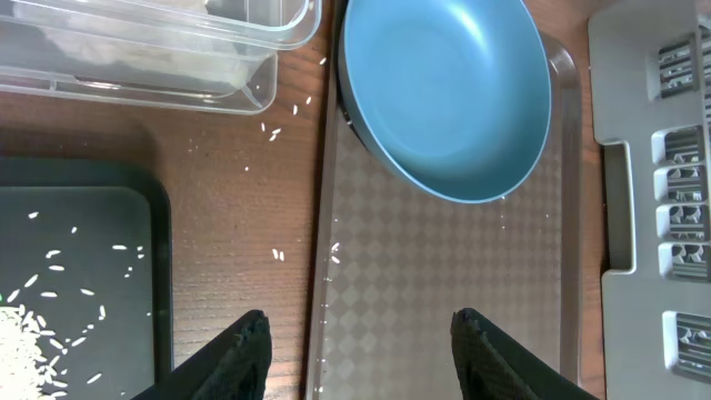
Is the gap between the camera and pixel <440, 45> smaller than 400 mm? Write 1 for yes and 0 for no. 1
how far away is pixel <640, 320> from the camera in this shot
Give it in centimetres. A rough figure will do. That's 39 cm.
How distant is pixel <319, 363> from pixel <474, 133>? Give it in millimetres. Somewhere around 234 mm.
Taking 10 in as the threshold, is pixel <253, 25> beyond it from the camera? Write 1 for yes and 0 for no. 0
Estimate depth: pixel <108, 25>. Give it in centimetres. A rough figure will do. Its depth is about 14 cm.
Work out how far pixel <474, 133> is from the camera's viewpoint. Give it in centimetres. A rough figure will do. Its depth is about 33 cm.
